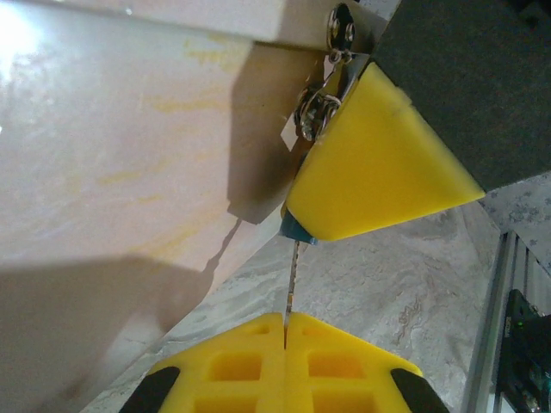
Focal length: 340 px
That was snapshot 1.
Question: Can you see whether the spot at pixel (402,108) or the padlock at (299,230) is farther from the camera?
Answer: My answer is the padlock at (299,230).

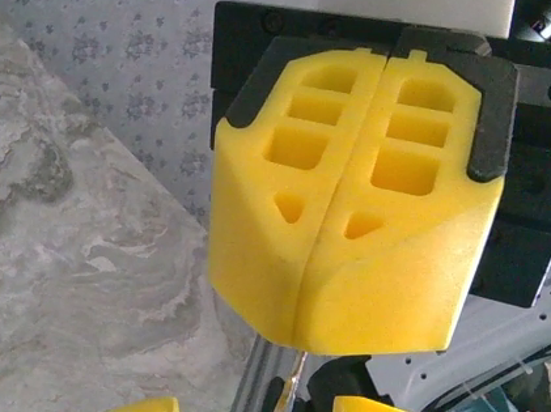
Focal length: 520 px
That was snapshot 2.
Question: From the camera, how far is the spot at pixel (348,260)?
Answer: Somewhere near 7.4 centimeters.

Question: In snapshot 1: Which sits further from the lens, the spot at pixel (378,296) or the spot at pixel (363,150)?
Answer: The spot at pixel (378,296) lies farther out.

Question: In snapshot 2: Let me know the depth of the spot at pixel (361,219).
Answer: Around 8.0 centimeters.

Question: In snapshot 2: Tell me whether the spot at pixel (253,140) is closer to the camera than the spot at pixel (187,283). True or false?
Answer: true

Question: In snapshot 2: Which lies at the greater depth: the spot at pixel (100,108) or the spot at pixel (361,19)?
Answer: That's the spot at pixel (100,108).

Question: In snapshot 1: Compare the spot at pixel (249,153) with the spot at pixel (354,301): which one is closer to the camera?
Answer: The spot at pixel (249,153), I think.

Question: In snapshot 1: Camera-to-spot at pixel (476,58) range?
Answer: Its depth is about 6.6 centimeters.

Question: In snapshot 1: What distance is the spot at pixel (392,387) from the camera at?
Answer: About 5.8 centimeters from the camera.

